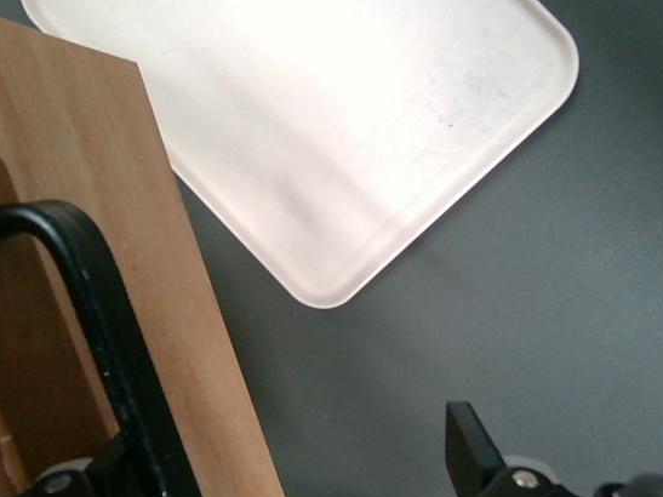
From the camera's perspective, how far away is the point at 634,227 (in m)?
0.317

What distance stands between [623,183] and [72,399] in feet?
1.110

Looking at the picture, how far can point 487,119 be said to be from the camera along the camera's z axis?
0.325 metres

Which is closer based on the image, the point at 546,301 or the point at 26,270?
the point at 26,270

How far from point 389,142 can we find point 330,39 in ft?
0.283

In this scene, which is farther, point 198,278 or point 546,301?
point 546,301

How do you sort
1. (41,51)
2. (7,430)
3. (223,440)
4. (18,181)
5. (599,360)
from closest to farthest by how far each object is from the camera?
(7,430) < (18,181) < (41,51) < (223,440) < (599,360)

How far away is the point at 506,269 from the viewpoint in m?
0.345

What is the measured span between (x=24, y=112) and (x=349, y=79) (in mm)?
237

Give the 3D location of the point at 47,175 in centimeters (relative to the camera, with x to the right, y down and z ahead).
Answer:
(-9.2, -2.4, 15.1)

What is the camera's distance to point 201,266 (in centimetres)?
21.4

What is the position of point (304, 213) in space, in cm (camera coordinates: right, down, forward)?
(-2.1, -2.7, 37.3)

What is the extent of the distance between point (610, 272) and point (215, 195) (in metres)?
0.306

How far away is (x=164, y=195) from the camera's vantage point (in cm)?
20.3

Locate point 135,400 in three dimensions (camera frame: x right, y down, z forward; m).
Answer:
(-0.046, 0.036, 0.109)

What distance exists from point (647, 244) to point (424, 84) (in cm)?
19.0

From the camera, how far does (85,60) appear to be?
0.181m

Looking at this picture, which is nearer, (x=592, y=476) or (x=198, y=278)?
(x=198, y=278)

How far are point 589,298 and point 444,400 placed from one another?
0.137 m

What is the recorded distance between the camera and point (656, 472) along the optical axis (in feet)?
1.143

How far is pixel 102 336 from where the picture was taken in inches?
4.22

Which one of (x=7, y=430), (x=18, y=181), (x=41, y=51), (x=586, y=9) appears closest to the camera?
(x=7, y=430)

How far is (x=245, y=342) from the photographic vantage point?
0.416m
